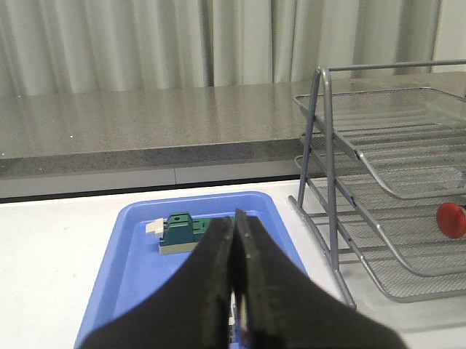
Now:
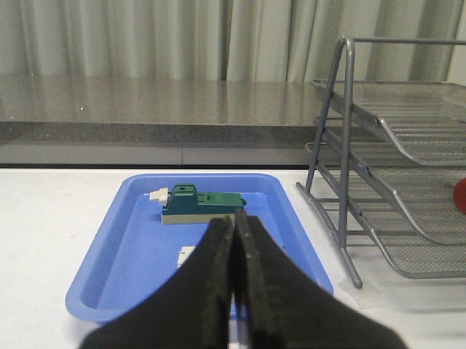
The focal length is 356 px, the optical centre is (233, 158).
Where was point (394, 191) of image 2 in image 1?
[377, 225]
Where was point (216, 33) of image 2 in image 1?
[200, 40]
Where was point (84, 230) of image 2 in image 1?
[85, 268]
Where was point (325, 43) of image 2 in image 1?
[309, 41]
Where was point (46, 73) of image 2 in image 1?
[33, 93]
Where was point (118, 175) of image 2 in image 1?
[113, 203]
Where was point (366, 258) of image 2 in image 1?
[359, 275]
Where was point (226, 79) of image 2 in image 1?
[213, 85]
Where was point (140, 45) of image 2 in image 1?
[124, 57]
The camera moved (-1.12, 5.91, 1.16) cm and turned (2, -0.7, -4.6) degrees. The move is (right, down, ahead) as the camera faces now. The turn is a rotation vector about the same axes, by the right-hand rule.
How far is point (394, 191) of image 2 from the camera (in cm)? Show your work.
In image 1: (377, 225)
Lens distortion: small
Without the rotation = (377, 225) rotated by (-2, 0.7, 4.6) degrees = (377, 250)
Disparity in y = 250 - 191 = 59 px
Pixels from centre = 250 - 158 = 92 px
Depth = (focal length · move down - pixels from centre · move ahead) / disparity = (356 · 5.91 - 92 · 1.16) / 59 = (2103.96 - 106.72) / 59 = 1997.24 / 59 = 33.9 cm
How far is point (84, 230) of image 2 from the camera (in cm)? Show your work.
In image 1: (85, 268)
Lens distortion: small
Without the rotation = (85, 268) rotated by (-2, 0.7, 4.6) degrees = (80, 269)
Disparity in y = 269 - 230 = 39 px
Pixels from centre = 269 - 158 = 111 px
Depth = (focal length · move down - pixels from centre · move ahead) / disparity = (356 · 5.91 - 111 · 1.16) / 39 = (2103.96 - 128.76) / 39 = 1975.2 / 39 = 50.6 cm
